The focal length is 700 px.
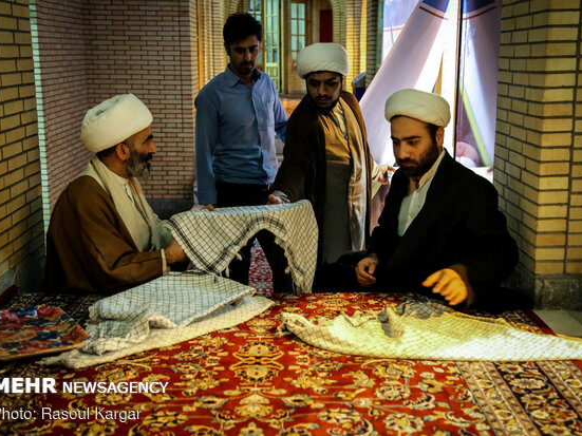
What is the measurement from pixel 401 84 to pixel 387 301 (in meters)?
3.63

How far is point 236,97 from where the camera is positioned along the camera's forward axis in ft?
17.7

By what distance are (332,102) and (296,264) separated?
5.00ft

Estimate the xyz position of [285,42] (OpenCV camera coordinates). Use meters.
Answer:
(-0.18, -6.03, 24.13)

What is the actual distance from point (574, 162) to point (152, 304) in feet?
7.22

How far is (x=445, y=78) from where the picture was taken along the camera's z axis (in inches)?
251

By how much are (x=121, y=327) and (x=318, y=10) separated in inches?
885

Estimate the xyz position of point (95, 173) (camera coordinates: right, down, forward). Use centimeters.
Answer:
(-105, -24, 377)

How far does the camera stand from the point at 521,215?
12.4 ft

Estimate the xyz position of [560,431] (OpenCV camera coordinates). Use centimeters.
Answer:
(92, 73, 239)

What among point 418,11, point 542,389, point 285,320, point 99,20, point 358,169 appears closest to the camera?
point 542,389

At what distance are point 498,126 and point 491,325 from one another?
1.42m

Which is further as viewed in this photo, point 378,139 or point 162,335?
point 378,139

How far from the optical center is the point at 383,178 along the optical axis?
18.3 feet

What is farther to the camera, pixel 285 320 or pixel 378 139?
pixel 378 139

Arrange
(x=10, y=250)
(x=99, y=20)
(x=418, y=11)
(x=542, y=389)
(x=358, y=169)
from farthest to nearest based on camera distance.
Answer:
1. (x=99, y=20)
2. (x=418, y=11)
3. (x=358, y=169)
4. (x=10, y=250)
5. (x=542, y=389)

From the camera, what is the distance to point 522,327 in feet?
10.9

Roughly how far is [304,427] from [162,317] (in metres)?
0.97

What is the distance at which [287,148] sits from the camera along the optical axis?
4.87 m

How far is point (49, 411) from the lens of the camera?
2534 millimetres

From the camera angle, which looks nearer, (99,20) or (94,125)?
(94,125)

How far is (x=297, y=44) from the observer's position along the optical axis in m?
24.2

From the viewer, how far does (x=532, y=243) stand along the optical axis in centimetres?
362
